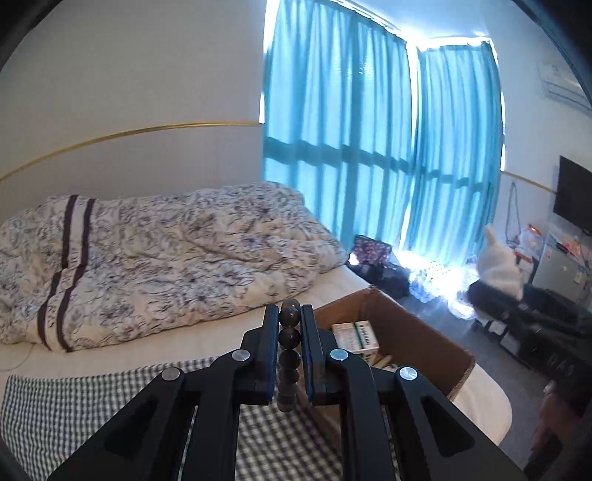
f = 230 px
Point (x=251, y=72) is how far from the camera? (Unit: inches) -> About 39.4 in from the camera.
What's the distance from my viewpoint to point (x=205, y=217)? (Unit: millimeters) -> Close to 772 mm.
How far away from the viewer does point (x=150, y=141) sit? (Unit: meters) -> 0.935 m from the camera.
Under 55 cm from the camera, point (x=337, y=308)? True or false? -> True
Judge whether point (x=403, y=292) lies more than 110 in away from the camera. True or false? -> False
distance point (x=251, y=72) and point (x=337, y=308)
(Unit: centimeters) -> Best guess: 132.7 cm.
